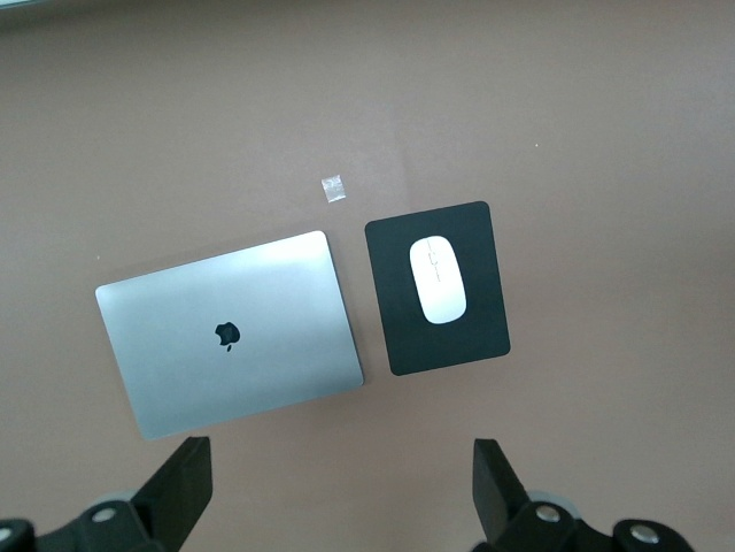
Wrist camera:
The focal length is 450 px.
spatial distance the mouse seen at (440,281) to pixel (435,32) (mm) = 307
laptop pixel = (229,334)
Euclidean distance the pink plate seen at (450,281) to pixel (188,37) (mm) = Not in this picture
